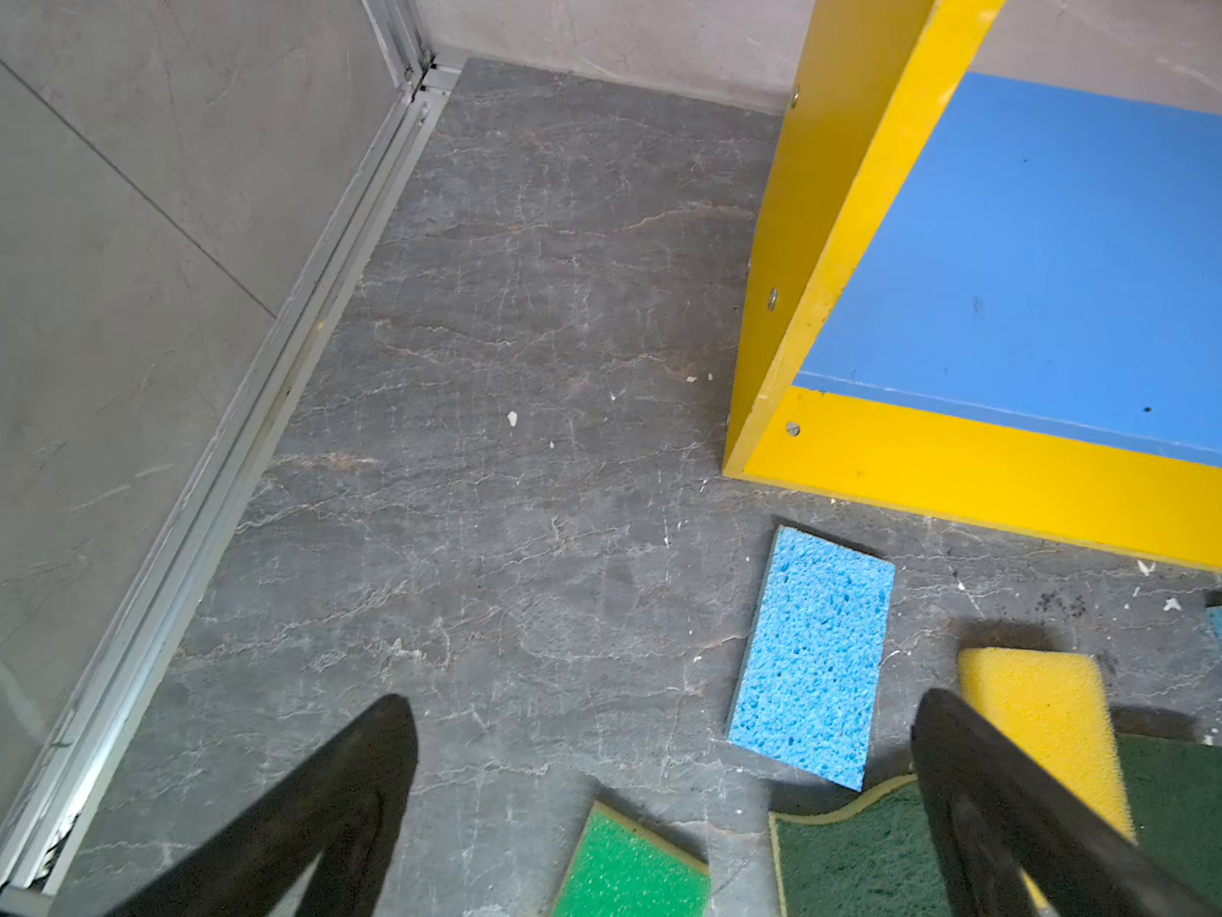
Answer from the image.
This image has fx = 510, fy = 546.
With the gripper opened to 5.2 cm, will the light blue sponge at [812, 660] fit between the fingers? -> Nope.
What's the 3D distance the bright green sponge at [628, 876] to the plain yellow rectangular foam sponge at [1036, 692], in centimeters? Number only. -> 24.0
